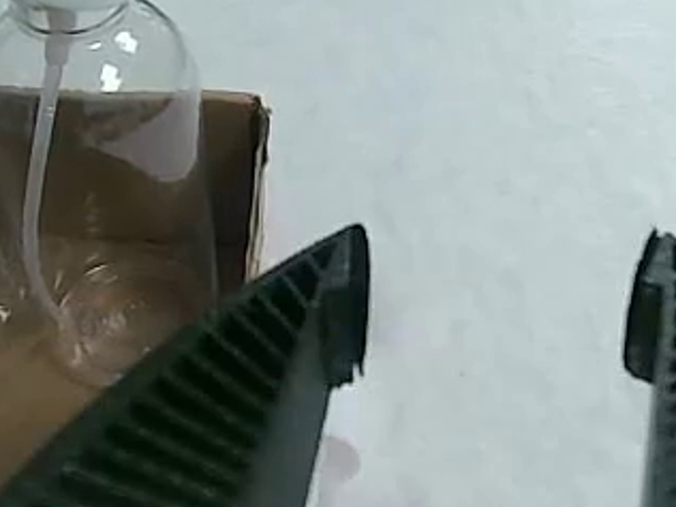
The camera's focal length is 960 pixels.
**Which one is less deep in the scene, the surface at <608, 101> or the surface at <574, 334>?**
The surface at <574, 334>.

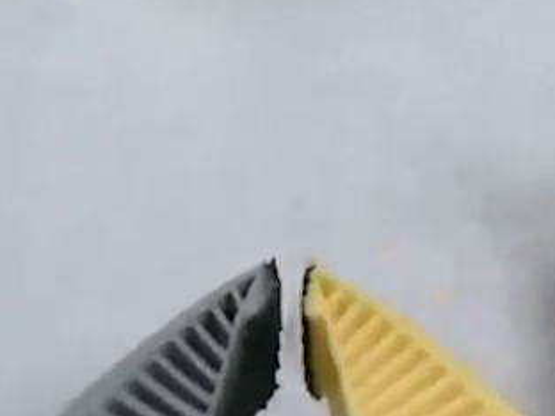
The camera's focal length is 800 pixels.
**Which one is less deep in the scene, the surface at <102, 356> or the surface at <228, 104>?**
The surface at <102, 356>.

